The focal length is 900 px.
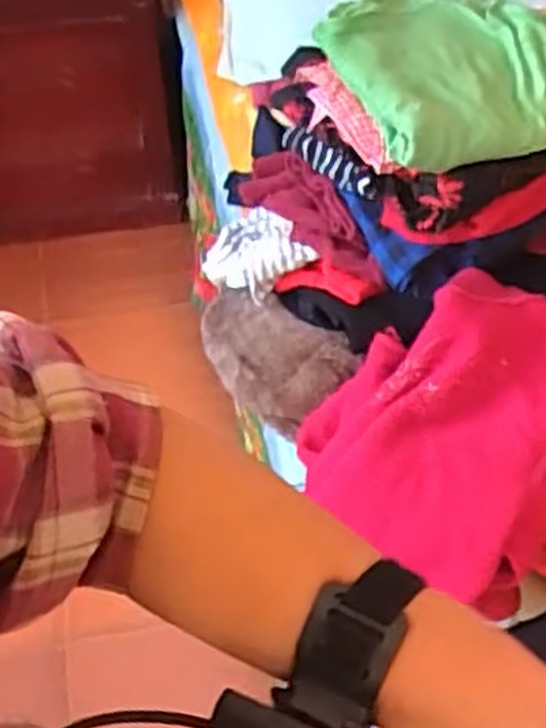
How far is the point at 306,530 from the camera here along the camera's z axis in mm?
376

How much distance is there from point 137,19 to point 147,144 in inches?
10.28

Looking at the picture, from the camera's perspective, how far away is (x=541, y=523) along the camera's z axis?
820mm

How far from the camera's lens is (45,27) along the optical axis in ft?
4.845

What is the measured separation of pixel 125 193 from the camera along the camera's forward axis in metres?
1.820

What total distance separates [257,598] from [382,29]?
2.194 ft

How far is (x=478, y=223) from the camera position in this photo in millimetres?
895

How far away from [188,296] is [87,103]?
394 mm

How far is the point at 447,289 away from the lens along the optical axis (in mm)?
920

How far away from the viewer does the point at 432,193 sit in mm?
886

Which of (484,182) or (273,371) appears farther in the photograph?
(273,371)

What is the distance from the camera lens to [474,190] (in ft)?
2.830

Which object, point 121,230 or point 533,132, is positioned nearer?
point 533,132

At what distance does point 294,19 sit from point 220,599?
52.41 inches

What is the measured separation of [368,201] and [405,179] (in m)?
0.070

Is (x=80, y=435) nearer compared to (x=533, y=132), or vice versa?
(x=80, y=435)

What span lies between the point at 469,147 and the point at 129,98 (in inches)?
37.08

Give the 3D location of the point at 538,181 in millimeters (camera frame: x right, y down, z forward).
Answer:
(265, -182, 902)

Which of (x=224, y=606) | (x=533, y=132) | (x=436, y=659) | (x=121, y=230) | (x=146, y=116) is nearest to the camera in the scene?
(x=436, y=659)

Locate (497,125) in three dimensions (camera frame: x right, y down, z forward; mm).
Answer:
(213, -225, 854)

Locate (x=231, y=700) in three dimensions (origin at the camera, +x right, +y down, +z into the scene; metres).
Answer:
(-0.017, 0.135, 0.366)

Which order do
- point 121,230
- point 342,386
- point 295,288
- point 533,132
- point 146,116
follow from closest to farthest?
point 533,132
point 342,386
point 295,288
point 146,116
point 121,230

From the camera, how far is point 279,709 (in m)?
0.353
